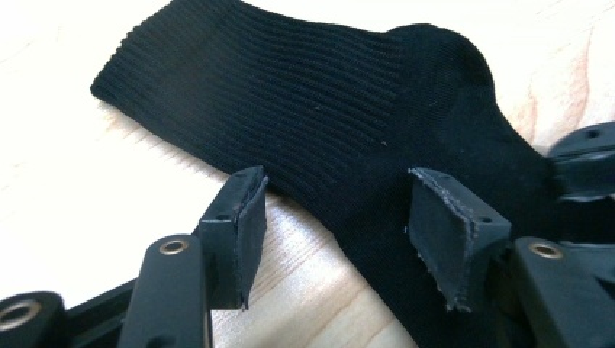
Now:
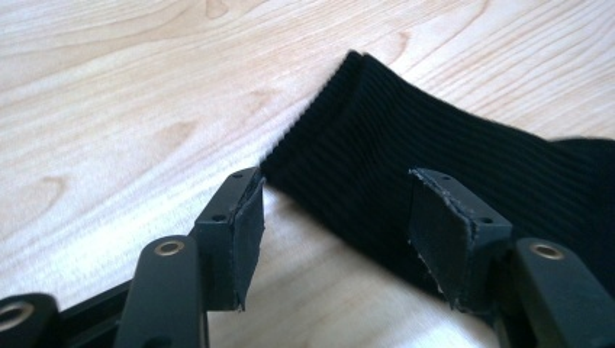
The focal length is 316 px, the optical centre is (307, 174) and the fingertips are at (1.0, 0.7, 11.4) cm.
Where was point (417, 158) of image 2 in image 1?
[242, 159]
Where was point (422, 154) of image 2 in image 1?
[267, 149]
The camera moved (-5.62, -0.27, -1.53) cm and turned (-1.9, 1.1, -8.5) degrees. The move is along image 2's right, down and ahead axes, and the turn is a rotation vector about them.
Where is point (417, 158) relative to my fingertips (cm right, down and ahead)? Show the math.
Same point in image 1: (242, 159)
Lens distortion: small
Corrected for the turn = (242, 159) rotated by (1.9, -1.1, 8.5) degrees = (239, 138)
Disparity in x = 239 − 417 = -178 px
Pixels from centre = 239 − 307 = -68 px
Depth = (focal length × move right − pixels from centre × move ahead) ÷ disparity = (316 × (-5.62) − (-68) × (-1.53)) ÷ (-178) = (-1775.92 − 104.04) ÷ (-178) = -1879.96 ÷ (-178) = 10.6 cm
Right of the camera = (x − centre x) × depth ÷ focal length = (417 − 307) × 10.6 ÷ 316 = 3.7 cm
Down from the camera = (y − centre y) × depth ÷ focal length = (158 − 174) × 10.6 ÷ 316 = -0.5 cm
From the fingertips = (right, down, depth) − fingertips = (3.7, -0.5, 10.6) − (1.0, 0.7, 11.4) = (2.7, -1.2, -0.8) cm
Between the fingers? maybe
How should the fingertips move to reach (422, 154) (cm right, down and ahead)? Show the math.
Same point in image 1: (267, 149)
Lens distortion: small
Corrected for the turn = (267, 149) rotated by (1.9, -1.1, 8.5) degrees = (266, 132)
Disparity in x = 266 − 422 = -156 px
Pixels from centre = 266 − 307 = -41 px
Depth = (focal length × move right − pixels from centre × move ahead) ÷ disparity = (316 × (-5.62) − (-41) × (-1.53)) ÷ (-156) = (-1775.92 − 62.73) ÷ (-156) = -1838.65 ÷ (-156) = 11.8 cm
Right of the camera = (x − centre x) × depth ÷ focal length = (422 − 307) × 11.8 ÷ 316 = 4.3 cm
Down from the camera = (y − centre y) × depth ÷ focal length = (154 − 174) × 11.8 ÷ 316 = -0.7 cm
From the fingertips = (right, down, depth) − fingertips = (4.3, -0.7, 11.8) − (1.0, 0.7, 11.4) = (3.3, -1.4, 0.4) cm
Between the fingers? maybe
